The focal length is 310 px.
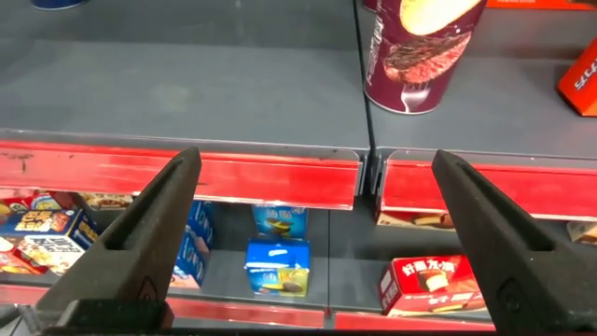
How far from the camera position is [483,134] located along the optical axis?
221 millimetres

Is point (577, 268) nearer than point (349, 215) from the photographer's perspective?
Yes

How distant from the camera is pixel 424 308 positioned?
0.477m

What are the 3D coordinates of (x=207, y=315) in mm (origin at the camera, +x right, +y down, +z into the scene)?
(-158, 262, 538)

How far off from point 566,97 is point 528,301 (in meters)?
0.251

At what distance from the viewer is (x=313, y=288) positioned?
0.538 meters

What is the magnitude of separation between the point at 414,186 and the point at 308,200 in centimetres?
7.7

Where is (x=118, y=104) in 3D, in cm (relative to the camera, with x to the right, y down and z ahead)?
(-15.1, -5.4, 25.6)

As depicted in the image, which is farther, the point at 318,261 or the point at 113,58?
the point at 318,261

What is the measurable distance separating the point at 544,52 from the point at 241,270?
0.526 metres

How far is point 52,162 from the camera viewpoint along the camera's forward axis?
0.235 metres

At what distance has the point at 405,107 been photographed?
232 millimetres

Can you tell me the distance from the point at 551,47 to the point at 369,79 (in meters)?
0.204

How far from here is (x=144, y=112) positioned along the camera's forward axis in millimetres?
248

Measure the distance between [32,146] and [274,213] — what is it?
1.196ft

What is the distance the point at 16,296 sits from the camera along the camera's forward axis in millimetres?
565

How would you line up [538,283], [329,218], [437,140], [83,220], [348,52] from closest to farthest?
[538,283] → [437,140] → [348,52] → [83,220] → [329,218]

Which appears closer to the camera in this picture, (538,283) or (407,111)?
(538,283)

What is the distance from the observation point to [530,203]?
219mm

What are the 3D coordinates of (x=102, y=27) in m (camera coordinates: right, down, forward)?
(-0.219, -0.158, 0.340)

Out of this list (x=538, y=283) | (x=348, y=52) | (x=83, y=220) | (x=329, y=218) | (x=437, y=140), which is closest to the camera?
(x=538, y=283)

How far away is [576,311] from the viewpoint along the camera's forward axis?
0.203 feet

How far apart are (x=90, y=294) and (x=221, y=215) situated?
0.576m
